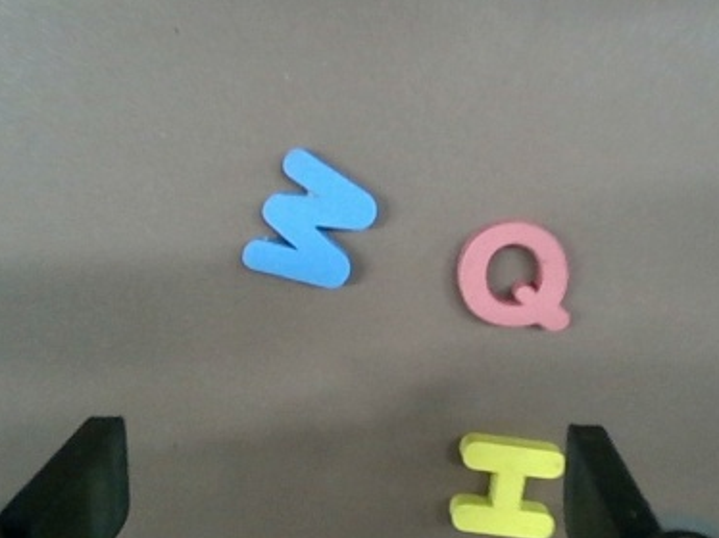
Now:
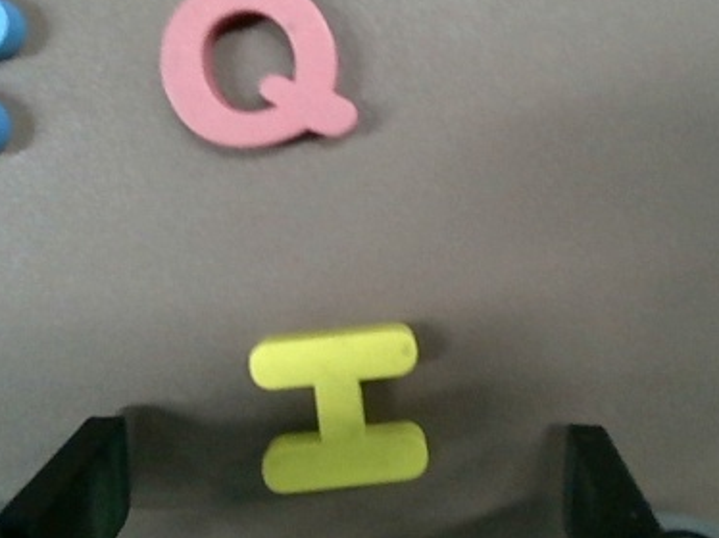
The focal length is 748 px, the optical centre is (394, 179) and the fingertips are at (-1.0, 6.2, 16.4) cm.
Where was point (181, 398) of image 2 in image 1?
[411, 459]
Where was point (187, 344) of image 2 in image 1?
[424, 428]
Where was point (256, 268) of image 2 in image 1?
[478, 392]
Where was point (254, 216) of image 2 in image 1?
[485, 361]
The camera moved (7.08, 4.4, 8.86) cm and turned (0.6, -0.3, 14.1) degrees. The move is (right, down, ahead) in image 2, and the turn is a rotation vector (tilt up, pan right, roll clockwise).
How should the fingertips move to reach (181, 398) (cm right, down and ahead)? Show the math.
Match in image 1: (411, 459)
Lens distortion: small
Without the rotation = (411, 459) rotated by (-0.6, 0.3, -14.1) degrees = (484, 455)
Disparity in x = 484 - 181 = 303 px
Pixels from centre = 484 - 394 = 90 px
Depth = (focal length * move right - pixels from centre * move ahead) / disparity = (748 * 7.08 - 90 * 8.86) / 303 = (5295.84 - 797.4) / 303 = 4498.44 / 303 = 14.8 cm
Right of the camera = (x - centre x) * depth / focal length = (181 - 394) * 14.8 / 748 = -4.2 cm
Down from the camera = (y - centre y) * depth / focal length = (398 - 179) * 14.8 / 748 = 4.3 cm
From the fingertips = (right, down, depth) - fingertips = (-4.2, 4.3, 14.8) - (-1.0, 6.2, 16.4) = (-3.2, -1.9, -1.6) cm
Would closing now pinch that exact spot? no
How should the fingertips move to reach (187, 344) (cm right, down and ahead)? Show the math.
Match in image 1: (424, 428)
Lens distortion: small
Without the rotation = (424, 428) rotated by (-0.6, 0.3, -14.1) degrees = (489, 421)
Disparity in x = 489 - 187 = 302 px
Pixels from centre = 489 - 394 = 95 px
Depth = (focal length * move right - pixels from centre * move ahead) / disparity = (748 * 7.08 - 95 * 8.86) / 302 = (5295.84 - 841.7) / 302 = 4454.14 / 302 = 14.7 cm
Right of the camera = (x - centre x) * depth / focal length = (187 - 394) * 14.7 / 748 = -4.1 cm
Down from the camera = (y - centre y) * depth / focal length = (344 - 179) * 14.7 / 748 = 3.2 cm
From the fingertips = (right, down, depth) - fingertips = (-4.1, 3.2, 14.7) - (-1.0, 6.2, 16.4) = (-3.1, -3.0, -1.7) cm
Would closing now pinch that exact spot? no
